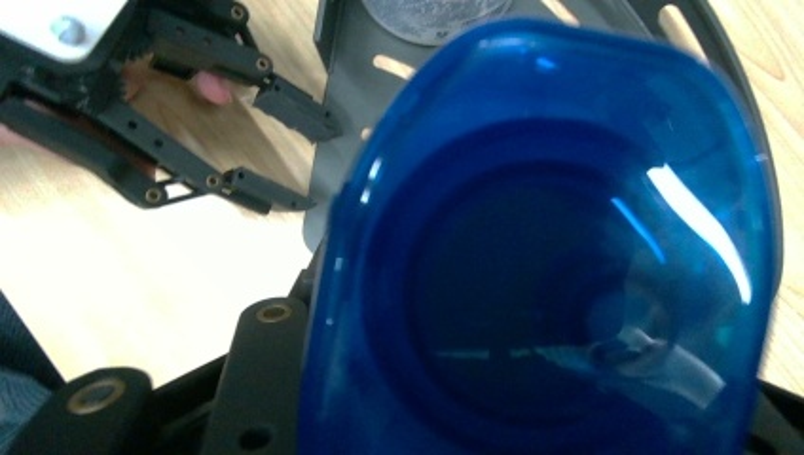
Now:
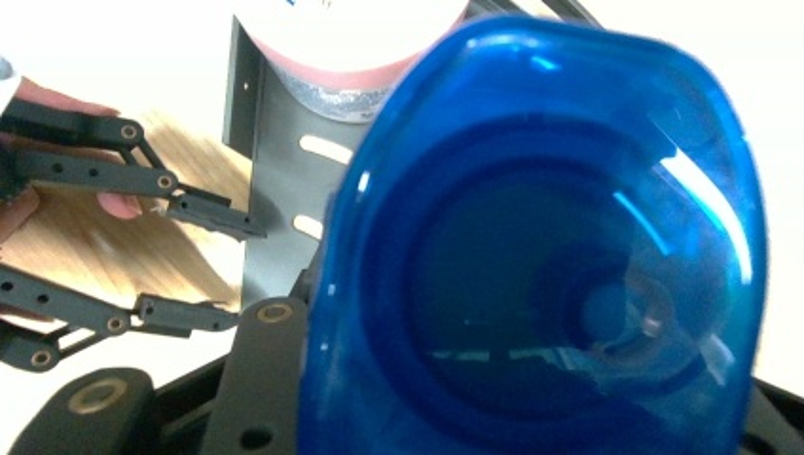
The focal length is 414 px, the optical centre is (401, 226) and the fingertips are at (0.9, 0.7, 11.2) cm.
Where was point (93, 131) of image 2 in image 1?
[210, 5]
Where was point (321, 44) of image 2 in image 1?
out of view
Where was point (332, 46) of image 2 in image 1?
out of view
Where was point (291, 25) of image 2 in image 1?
out of view
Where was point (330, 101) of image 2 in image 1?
[411, 13]
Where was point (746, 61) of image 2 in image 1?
out of view
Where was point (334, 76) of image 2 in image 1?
out of view
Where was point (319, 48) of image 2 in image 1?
out of view
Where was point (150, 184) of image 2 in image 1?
[250, 64]
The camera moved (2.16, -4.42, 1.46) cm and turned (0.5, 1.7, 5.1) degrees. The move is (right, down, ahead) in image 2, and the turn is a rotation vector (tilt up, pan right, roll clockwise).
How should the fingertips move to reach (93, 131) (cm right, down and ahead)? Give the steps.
In image 1: (210, 5)
Lens distortion: small
With the camera's turn undone = (210, 5) rotated by (-0.5, -1.7, -5.1) degrees = (177, 25)
Disparity in y = 25 - 131 = -106 px
Pixels from centre = 25 - 226 = -201 px
Depth = (focal length * move down - pixels from centre * move ahead) / disparity = (414 * (-4.42) - (-201) * 1.46) / (-106) = (-1829.88 - (-293.46)) / (-106) = -1536.42 / (-106) = 14.5 cm
Right of the camera = (x - centre x) * depth / focal length = (93 - 401) * 14.5 / 414 = -10.8 cm
Down from the camera = (y - centre y) * depth / focal length = (131 - 226) * 14.5 / 414 = -3.3 cm
Offset = (right, down, depth) - fingertips = (-10.8, -3.3, 14.5) - (0.9, 0.7, 11.2) = (-11.7, -4.0, 3.3) cm
Between the fingers? no
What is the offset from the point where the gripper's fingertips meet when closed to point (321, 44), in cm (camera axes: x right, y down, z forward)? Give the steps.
In image 1: out of view, so can't triangulate
Depth: about 14.2 cm
Right of the camera = (x - centre x) * depth / focal length = (321 - 401) * 14.2 / 414 = -2.7 cm
Down from the camera = (y - centre y) * depth / focal length = (44 - 226) * 14.2 / 414 = -6.2 cm
Offset = (right, down, depth) - fingertips = (-2.7, -6.2, 14.2) - (0.9, 0.7, 11.2) = (-3.6, -6.9, 3.0) cm
Between the fingers? no
